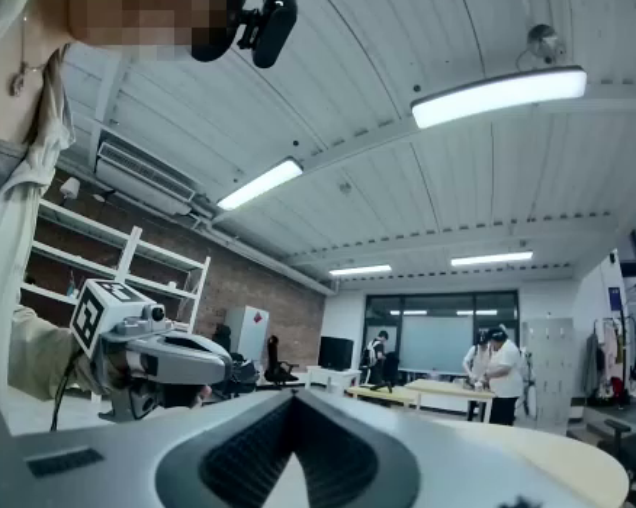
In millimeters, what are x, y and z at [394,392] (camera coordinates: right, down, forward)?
(779, 1336, 1854)

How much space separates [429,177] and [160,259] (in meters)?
3.54

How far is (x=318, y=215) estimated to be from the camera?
3254 millimetres

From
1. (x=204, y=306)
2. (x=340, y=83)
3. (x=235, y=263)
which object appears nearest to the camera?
(x=340, y=83)

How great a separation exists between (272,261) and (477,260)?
11.472 feet

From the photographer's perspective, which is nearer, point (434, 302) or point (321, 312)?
point (434, 302)

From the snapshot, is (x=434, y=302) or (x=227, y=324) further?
(x=434, y=302)

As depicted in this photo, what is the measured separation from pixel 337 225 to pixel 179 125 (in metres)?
2.48

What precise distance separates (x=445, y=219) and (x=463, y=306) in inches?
97.97

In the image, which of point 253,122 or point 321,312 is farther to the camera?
point 321,312

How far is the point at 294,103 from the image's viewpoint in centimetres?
168.1

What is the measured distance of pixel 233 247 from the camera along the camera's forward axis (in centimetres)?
362.3

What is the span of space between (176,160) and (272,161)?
1.20m

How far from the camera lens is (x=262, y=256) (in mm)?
3989

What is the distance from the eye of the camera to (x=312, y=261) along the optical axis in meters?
4.30

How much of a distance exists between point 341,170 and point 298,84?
3.357ft

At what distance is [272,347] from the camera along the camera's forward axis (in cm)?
363.4

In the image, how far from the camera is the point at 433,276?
15.237ft

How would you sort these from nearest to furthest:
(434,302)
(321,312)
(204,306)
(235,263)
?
(204,306)
(235,263)
(434,302)
(321,312)

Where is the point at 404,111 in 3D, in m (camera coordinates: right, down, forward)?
(0.715, -1.179, 1.627)

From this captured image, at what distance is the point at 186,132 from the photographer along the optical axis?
6.331 ft

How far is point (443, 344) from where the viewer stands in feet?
13.58

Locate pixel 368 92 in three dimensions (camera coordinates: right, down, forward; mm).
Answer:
(403, -1262, 1533)
